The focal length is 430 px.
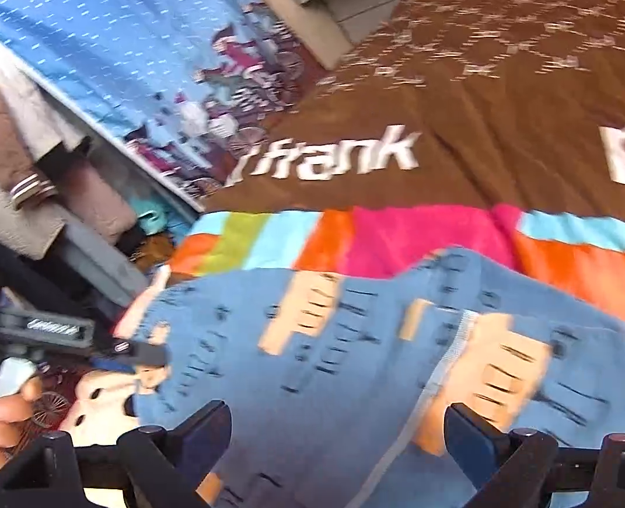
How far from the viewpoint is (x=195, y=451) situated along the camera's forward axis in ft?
0.327

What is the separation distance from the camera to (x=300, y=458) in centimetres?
21.9

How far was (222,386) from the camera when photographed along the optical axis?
281 millimetres

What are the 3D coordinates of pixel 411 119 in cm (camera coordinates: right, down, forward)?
(9.8, -13.7, 42.0)

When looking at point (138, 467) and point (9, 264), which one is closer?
point (138, 467)

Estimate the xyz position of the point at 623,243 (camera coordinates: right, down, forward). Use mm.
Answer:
(173, -11, 200)

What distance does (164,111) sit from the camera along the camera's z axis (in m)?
0.876

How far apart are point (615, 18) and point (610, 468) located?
1.731 ft

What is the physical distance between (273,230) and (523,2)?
511 mm

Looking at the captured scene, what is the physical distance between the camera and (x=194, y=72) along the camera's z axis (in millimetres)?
920

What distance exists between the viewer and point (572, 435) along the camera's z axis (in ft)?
0.477

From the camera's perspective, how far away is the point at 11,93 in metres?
0.649

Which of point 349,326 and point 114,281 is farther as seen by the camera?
point 114,281

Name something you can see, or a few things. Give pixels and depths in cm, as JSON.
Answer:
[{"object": "pants", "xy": [391, 365], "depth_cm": 22.5}]

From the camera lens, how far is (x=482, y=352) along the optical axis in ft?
0.630

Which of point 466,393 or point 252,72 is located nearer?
point 466,393

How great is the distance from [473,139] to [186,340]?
28.2cm

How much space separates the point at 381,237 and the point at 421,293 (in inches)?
3.41
